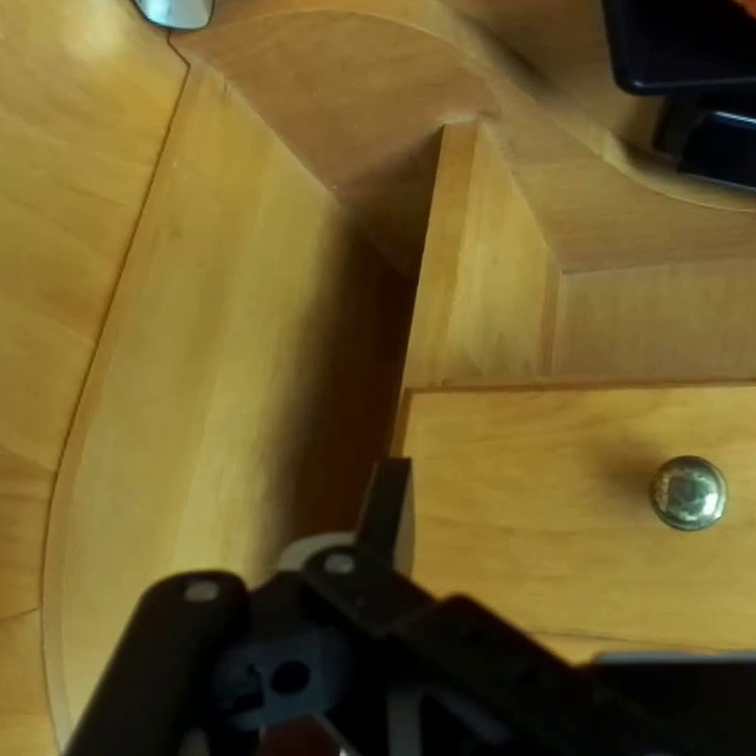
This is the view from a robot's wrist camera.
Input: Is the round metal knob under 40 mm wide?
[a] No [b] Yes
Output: [b]
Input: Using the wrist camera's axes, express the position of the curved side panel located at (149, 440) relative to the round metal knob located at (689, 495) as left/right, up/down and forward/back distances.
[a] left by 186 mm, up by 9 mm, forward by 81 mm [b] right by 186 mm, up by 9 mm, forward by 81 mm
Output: [a]
